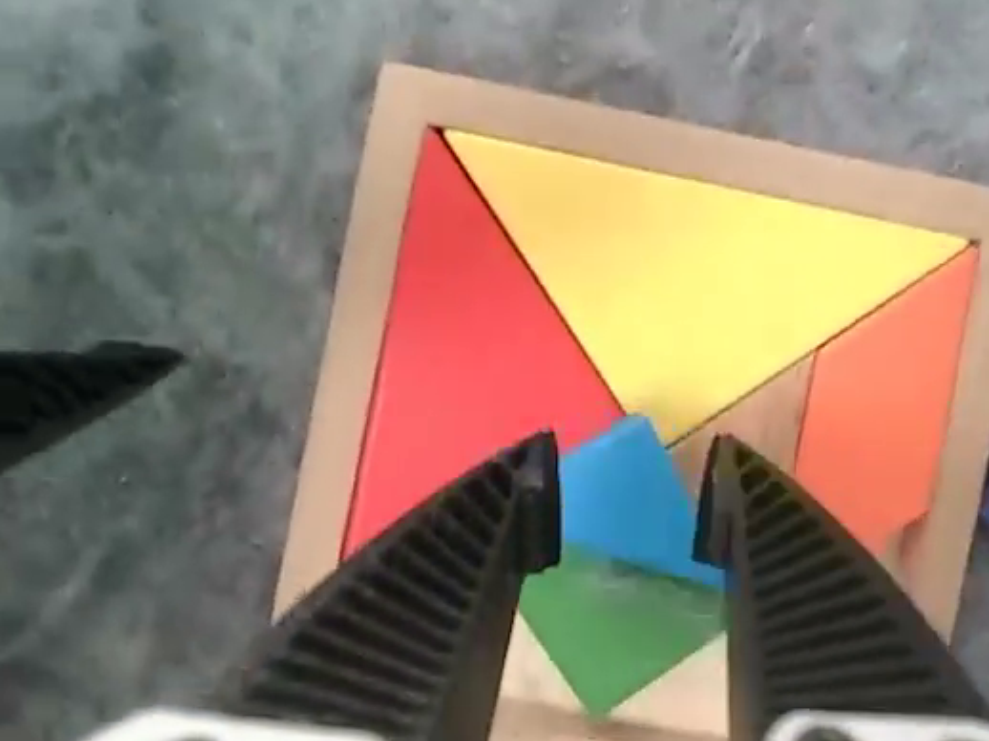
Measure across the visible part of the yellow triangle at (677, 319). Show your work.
Actual size ≈ 4.5 cm
Opposite edges: (655, 425), (706, 184)
Size in pixels = √((706 - 655)² + (425 - 184)²) = 246 px
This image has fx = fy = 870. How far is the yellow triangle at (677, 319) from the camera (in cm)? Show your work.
Distance from the camera = focal length · actual size / size in pixels = 870 · 4.5 / 246 = 15.9 cm
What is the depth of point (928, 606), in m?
0.159
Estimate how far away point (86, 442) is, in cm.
16.3
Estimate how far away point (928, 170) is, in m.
0.163
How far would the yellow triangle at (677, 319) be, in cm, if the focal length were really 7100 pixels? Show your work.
Distance from the camera = focal length · actual size / size in pixels = 7100 · 4.5 / 246 = 129.9 cm
